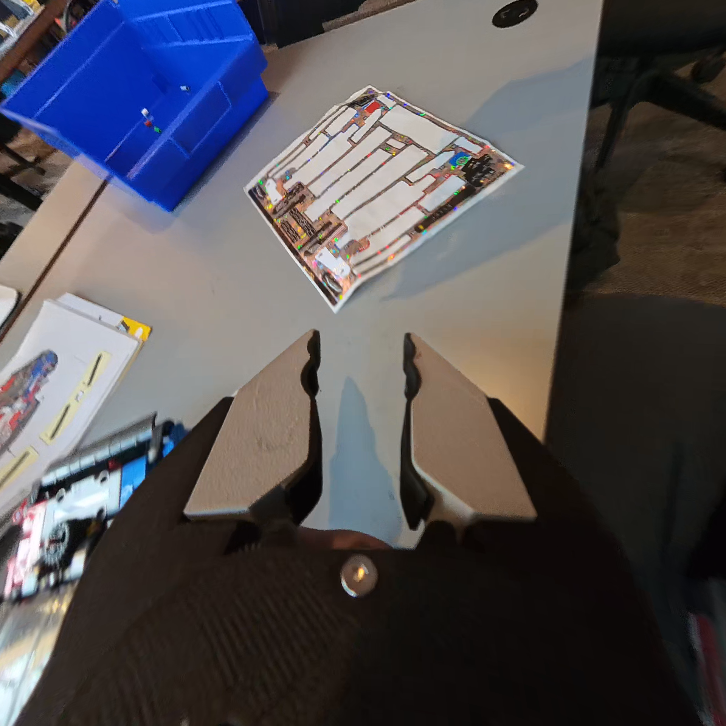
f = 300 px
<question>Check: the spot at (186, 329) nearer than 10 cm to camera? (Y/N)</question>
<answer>N.</answer>
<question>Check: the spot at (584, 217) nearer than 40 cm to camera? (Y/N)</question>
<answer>N.</answer>
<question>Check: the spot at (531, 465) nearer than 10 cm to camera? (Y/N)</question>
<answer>Y.</answer>
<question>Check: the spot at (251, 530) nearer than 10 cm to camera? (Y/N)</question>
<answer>Y.</answer>
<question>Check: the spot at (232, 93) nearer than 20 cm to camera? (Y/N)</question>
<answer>N.</answer>
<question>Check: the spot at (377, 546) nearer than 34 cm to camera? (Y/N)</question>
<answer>Y.</answer>
